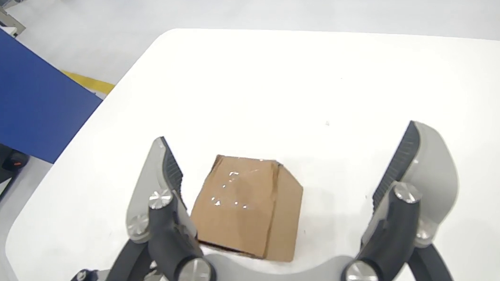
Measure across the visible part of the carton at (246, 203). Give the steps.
Actual size ≈ 7.8 cm
Opposite edges: (239, 252), (253, 158)
Size in the image = sqrt((253 - 239)^2 + (252 - 158)^2) = 95 px
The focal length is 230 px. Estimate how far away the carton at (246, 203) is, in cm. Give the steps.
Depth = focal length * actual size / size in the image = 230 * 7.8 / 95 = 18.9 cm
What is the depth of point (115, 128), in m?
0.444
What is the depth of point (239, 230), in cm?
18.2
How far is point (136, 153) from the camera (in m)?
0.388
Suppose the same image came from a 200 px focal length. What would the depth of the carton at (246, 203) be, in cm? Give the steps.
Depth = focal length * actual size / size in the image = 200 * 7.8 / 95 = 16.4 cm
